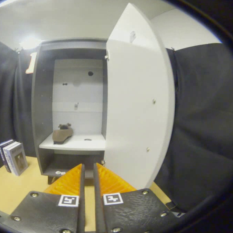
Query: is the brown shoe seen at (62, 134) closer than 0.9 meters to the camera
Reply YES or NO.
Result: YES
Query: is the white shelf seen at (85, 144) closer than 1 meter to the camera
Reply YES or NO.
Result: YES
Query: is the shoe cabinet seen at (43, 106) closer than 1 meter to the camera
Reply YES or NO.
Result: YES
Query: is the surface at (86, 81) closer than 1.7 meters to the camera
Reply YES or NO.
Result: YES
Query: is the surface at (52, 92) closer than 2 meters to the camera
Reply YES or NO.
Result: YES
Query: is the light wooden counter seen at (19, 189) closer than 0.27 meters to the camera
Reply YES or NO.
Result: NO
